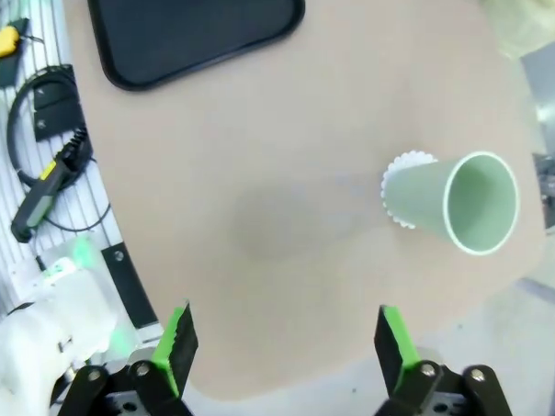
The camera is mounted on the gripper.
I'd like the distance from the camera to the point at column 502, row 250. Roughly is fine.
42 cm

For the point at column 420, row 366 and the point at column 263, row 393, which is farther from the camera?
the point at column 263, row 393

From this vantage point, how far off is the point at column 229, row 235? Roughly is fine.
39 cm

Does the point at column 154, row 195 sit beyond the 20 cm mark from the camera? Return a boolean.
true

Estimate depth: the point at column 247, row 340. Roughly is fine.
40 cm

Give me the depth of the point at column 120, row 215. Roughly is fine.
38 cm

